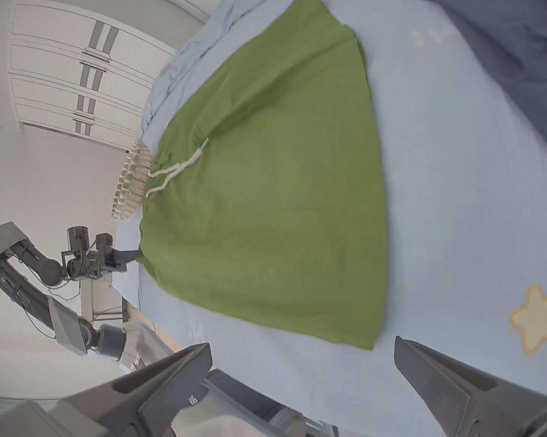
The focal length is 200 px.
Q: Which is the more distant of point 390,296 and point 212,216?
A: Of point 390,296 and point 212,216, the camera is farther from point 212,216.
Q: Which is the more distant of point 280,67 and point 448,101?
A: Of point 280,67 and point 448,101, the camera is farther from point 280,67.
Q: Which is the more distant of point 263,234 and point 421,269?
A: Of point 263,234 and point 421,269, the camera is farther from point 263,234.
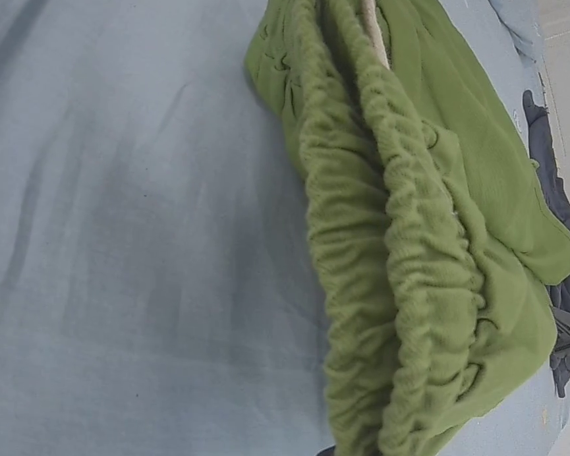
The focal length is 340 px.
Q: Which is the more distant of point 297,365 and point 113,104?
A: Of point 297,365 and point 113,104, the camera is farther from point 297,365.
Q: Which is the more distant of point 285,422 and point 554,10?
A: Of point 285,422 and point 554,10, the camera is farther from point 554,10.
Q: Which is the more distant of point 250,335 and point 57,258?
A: Of point 250,335 and point 57,258, the camera is farther from point 250,335.
